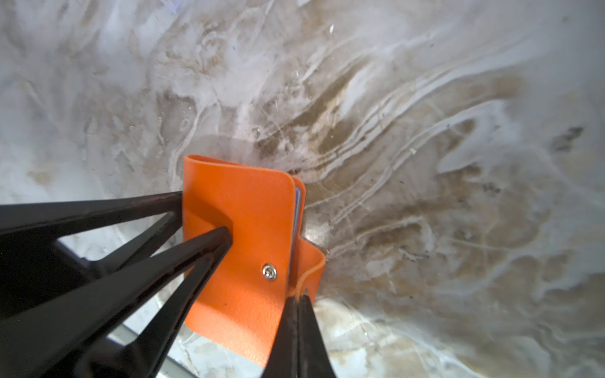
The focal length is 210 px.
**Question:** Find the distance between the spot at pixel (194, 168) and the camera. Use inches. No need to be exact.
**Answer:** 4 inches

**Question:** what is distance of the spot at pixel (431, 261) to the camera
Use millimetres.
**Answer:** 95 millimetres

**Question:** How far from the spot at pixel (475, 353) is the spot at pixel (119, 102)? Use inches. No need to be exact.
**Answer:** 10 inches

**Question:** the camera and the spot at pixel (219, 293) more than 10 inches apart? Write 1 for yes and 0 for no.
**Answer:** 0

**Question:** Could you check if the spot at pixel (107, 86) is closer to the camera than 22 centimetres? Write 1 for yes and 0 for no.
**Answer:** 1

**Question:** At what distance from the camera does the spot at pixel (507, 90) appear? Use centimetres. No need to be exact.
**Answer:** 8 centimetres

